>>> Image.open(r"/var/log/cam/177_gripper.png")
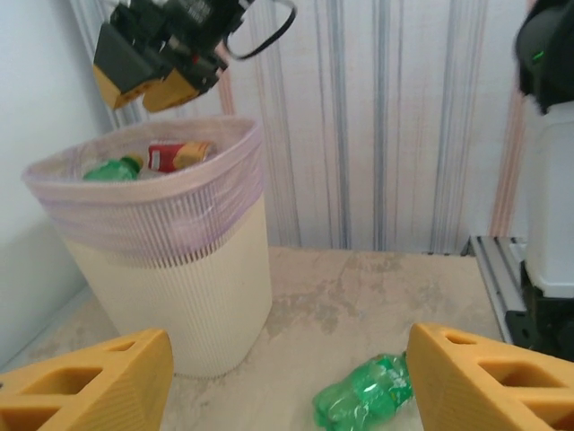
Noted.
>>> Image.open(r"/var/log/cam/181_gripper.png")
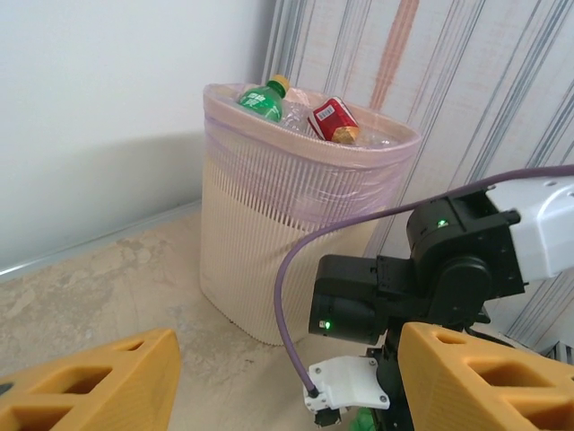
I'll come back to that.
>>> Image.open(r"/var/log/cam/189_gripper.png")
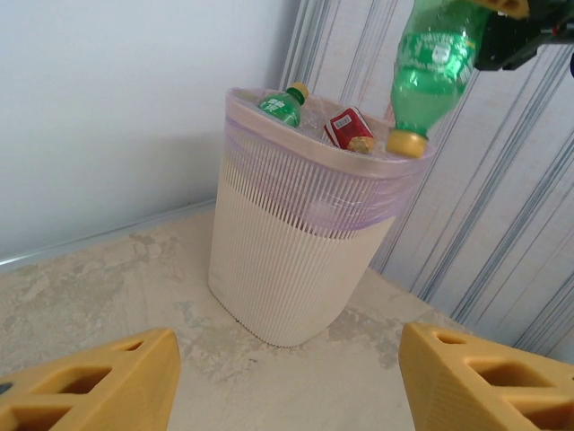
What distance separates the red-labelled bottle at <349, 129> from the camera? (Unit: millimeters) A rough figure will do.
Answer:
513
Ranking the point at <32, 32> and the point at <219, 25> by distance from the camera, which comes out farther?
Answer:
point at <219, 25>
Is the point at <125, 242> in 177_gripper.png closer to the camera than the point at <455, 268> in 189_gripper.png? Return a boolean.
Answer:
true
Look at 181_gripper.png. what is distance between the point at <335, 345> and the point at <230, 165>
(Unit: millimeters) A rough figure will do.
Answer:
306
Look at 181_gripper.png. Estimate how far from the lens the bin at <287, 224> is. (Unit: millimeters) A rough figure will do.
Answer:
379
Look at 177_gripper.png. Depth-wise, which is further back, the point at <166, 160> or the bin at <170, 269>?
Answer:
point at <166, 160>
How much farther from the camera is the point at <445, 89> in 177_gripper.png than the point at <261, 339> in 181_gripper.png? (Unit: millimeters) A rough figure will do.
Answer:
105
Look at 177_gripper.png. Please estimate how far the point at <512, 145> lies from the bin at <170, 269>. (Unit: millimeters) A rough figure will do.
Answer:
593
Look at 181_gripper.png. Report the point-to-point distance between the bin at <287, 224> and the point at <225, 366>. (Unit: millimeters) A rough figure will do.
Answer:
209
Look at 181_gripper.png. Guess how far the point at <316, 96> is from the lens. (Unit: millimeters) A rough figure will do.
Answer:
564
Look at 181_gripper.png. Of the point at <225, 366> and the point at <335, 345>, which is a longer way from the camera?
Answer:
point at <335, 345>
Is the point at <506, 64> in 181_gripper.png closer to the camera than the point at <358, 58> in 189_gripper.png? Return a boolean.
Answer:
true
